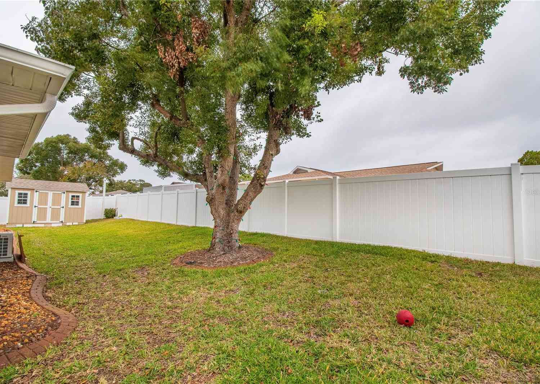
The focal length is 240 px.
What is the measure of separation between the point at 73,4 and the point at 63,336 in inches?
250

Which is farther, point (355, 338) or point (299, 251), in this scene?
point (299, 251)

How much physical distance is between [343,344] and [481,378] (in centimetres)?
101

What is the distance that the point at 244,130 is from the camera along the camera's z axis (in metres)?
7.52

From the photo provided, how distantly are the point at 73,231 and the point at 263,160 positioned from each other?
1100cm

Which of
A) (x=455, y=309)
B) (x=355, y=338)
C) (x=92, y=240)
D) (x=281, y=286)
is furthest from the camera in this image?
(x=92, y=240)

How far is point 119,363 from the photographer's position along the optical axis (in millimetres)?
2127

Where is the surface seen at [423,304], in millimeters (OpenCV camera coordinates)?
(1935, 1418, 3041)

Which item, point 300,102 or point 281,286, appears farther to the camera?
point 300,102

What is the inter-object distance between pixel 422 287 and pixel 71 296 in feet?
17.4

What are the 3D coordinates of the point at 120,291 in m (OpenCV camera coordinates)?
(-2.41, 1.60, 3.89)

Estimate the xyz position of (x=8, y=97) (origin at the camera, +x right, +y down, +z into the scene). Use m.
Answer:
(-3.21, -1.16, 2.96)

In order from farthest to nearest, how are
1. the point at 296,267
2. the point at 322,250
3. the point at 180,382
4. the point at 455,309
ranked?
the point at 322,250 > the point at 296,267 > the point at 455,309 > the point at 180,382

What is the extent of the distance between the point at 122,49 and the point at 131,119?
2.26 metres

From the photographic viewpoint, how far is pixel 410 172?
1357 cm

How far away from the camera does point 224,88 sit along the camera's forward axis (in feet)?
16.0

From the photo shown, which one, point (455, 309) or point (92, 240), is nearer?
point (455, 309)

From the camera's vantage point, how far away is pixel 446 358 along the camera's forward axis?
6.75 ft

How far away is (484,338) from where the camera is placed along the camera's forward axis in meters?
2.30

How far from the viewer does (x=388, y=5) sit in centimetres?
421

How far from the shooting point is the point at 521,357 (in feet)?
6.63

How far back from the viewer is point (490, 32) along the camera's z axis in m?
4.75

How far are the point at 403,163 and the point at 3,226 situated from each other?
2437cm
